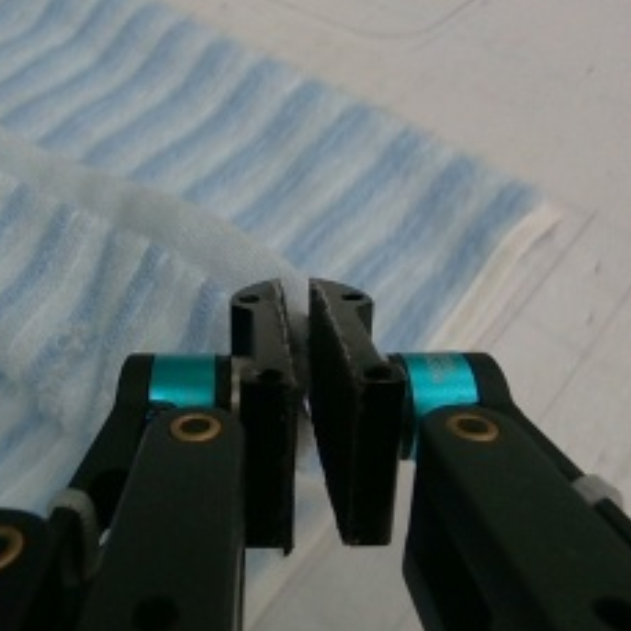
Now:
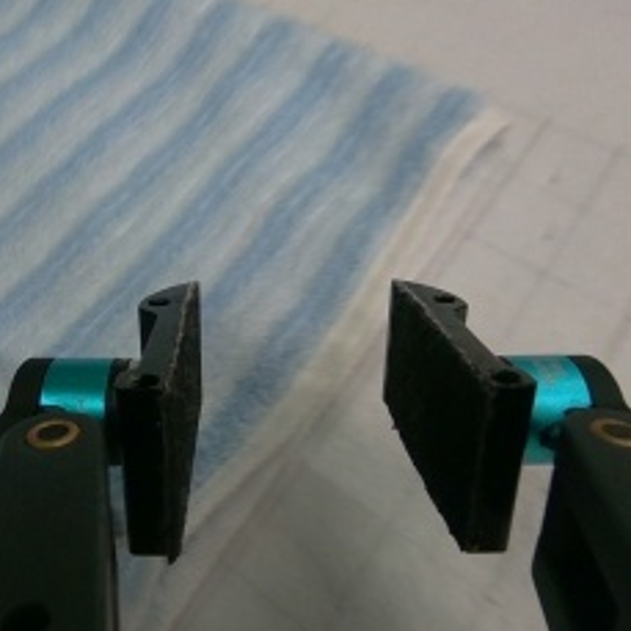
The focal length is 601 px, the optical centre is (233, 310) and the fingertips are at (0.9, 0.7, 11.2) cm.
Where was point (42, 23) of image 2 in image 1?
[145, 86]
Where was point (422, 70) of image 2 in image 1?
[485, 161]
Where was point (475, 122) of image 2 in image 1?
[532, 215]
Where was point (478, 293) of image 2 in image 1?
[524, 366]
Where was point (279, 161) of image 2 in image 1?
[353, 231]
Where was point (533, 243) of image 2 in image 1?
[577, 326]
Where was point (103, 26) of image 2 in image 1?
[199, 94]
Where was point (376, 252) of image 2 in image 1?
[439, 322]
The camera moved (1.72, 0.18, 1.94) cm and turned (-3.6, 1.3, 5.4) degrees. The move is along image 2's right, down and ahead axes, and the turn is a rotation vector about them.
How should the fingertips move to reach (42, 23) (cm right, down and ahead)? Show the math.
Match in image 1: (145, 86)
Lens distortion: small
Without the rotation = (145, 86) rotated by (3.6, -1.3, -5.4) degrees = (105, 51)
Shift in x = 105 − 42 = 63 px
Pixels from centre = 105 − 233 = -128 px
Depth = (focal length × move right − pixels from centre × move ahead) / shift = (601 × 1.72 − (-128) × 1.94) / 63 = (1033.72 − (-248.32)) / 63 = 1282.04 / 63 = 20.3 cm
Right of the camera = (x − centre x) × depth / focal length = (42 − 233) × 20.3 / 601 = -6.5 cm
Down from the camera = (y − centre y) × depth / focal length = (23 − 310) × 20.3 / 601 = -9.7 cm
From the fingertips = (right, down, depth) − fingertips = (-6.5, -9.7, 20.3) − (0.9, 0.7, 11.2) = (-7.4, -10.4, 9.1) cm
Between the fingers? no
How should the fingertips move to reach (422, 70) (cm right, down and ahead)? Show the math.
Match in image 1: (485, 161)
Lens distortion: small
Without the rotation = (485, 161) rotated by (3.6, -1.3, -5.4) degrees = (457, 99)
Shift in x = 457 − 422 = 35 px
Pixels from centre = 457 − 233 = 224 px
Depth = (focal length × move right − pixels from centre × move ahead) / shift = (601 × 1.72 − 224 × 1.94) / 35 = (1033.72 − 434.56) / 35 = 599.16 / 35 = 17.1 cm
Right of the camera = (x − centre x) × depth / focal length = (422 − 233) × 17.1 / 601 = 5.4 cm
Down from the camera = (y − centre y) × depth / focal length = (70 − 310) × 17.1 / 601 = -6.8 cm
From the fingertips = (right, down, depth) − fingertips = (5.4, -6.8, 17.1) − (0.9, 0.7, 11.2) = (4.5, -7.5, 5.9) cm
Between the fingers? no
